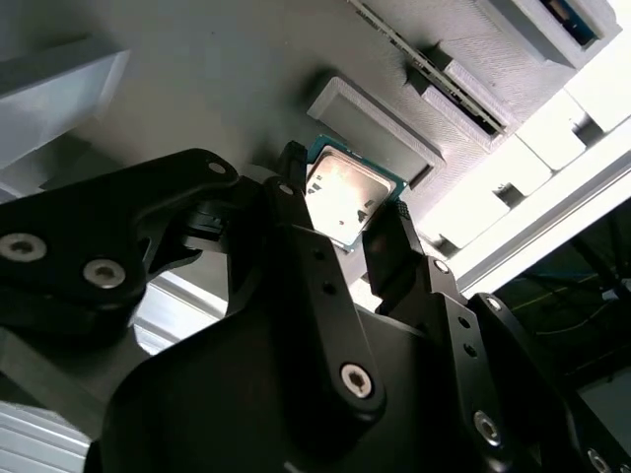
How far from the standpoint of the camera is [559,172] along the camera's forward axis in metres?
0.178

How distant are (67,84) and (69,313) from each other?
96 mm

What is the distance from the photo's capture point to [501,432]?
0.229ft

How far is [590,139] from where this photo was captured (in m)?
0.170

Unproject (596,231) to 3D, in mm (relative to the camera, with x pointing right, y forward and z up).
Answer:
(820, 1121, 8)

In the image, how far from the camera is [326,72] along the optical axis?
150 mm

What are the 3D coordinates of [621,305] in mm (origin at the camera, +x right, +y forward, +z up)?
(1044, 1311, -245)

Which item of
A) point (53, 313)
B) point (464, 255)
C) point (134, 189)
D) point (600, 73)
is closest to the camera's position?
point (53, 313)

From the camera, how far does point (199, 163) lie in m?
0.107

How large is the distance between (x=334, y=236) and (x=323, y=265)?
0.229 ft

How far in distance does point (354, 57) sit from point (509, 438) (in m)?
0.130

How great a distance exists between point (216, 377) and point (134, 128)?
13.8cm

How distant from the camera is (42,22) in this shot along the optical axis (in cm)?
14.4

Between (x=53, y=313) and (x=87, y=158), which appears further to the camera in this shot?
(x=87, y=158)

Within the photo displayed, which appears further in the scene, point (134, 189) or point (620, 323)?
point (620, 323)

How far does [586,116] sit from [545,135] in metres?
0.017

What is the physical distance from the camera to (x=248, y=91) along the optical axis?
0.155 meters

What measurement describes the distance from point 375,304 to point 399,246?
98 millimetres

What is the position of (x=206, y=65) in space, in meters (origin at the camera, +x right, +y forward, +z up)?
(-0.042, 0.150, 0.065)

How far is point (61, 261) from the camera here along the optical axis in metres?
0.064

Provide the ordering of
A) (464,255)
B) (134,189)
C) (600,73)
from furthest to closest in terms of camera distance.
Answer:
(464,255), (600,73), (134,189)

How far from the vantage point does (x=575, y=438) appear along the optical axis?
0.264 ft

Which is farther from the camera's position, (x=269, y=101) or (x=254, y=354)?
(x=269, y=101)
